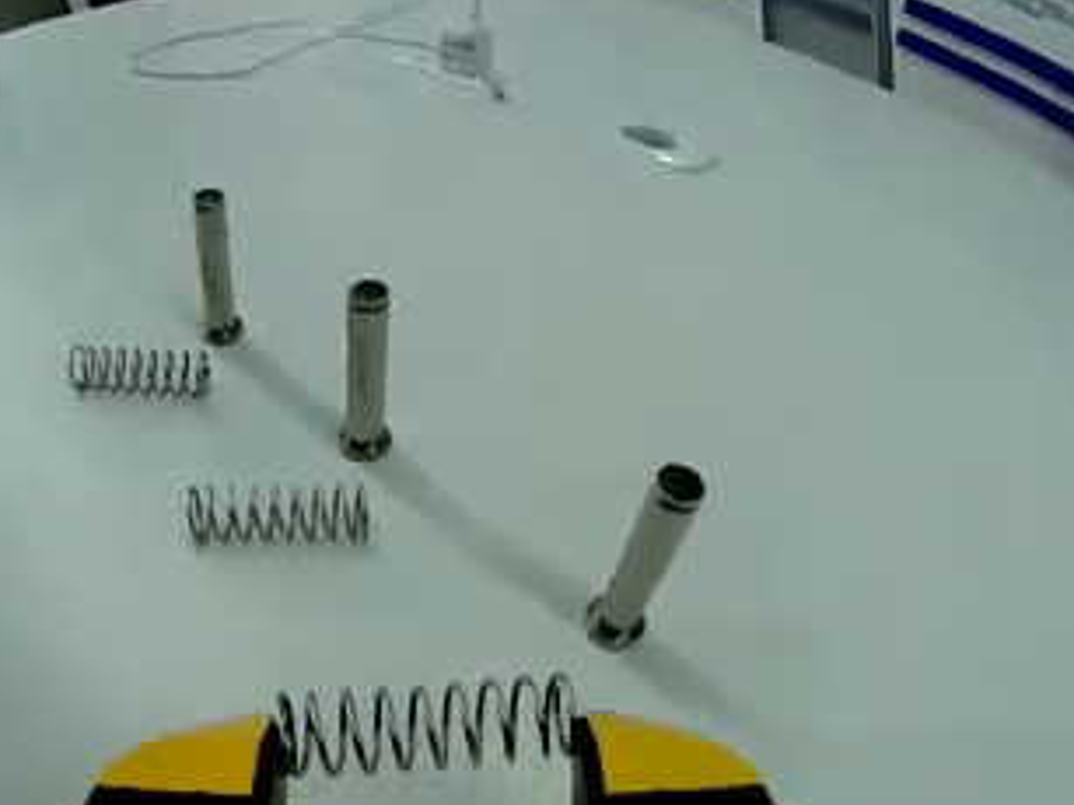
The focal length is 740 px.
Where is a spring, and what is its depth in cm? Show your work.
Position in the image: (306, 509)
Endpoints: (187, 516), (369, 516)
Apparent span = 369 - 187 = 182 px
Real span: about 5.3 cm
Distance = focal length * real span / apparent span = 740 * 5.3 / 182 = 21.5 cm
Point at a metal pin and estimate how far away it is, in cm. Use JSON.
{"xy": [617, 614], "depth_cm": 17.7}
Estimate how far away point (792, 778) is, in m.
0.15
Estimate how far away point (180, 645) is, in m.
0.17
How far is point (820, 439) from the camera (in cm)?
25.2
